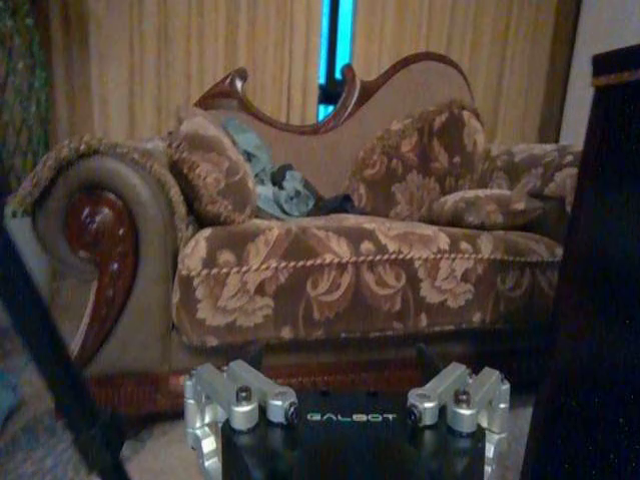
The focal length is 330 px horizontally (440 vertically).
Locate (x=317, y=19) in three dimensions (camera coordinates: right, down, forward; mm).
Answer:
(-14, -1132, 2235)

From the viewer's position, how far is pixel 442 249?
38.66 inches

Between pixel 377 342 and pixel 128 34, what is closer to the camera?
pixel 377 342

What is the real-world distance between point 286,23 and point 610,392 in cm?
221.5

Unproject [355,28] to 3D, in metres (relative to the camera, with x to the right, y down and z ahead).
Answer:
(0.254, -1.150, 2.365)

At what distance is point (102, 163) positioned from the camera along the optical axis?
0.776m

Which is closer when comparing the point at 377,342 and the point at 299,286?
the point at 299,286

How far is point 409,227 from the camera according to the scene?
1.039 metres

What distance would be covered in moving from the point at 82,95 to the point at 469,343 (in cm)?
240.8

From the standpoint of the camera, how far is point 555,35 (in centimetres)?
279.0

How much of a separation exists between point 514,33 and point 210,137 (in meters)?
2.807

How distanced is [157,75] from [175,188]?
1.596 meters

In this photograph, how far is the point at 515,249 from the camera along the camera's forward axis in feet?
3.463

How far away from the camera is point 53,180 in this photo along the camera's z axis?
0.748m

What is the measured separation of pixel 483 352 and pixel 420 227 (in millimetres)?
403

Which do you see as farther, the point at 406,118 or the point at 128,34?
the point at 128,34

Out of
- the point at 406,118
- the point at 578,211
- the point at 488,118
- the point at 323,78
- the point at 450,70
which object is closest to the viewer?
the point at 578,211

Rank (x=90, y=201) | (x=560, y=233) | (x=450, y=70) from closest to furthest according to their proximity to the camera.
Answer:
(x=90, y=201)
(x=560, y=233)
(x=450, y=70)

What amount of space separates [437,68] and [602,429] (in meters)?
1.748

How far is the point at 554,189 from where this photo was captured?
1253 mm

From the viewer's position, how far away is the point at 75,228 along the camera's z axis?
0.777 m

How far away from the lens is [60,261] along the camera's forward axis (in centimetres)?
79.1

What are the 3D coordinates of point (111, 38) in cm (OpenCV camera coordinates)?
(-130.6, -94.7, 205.4)
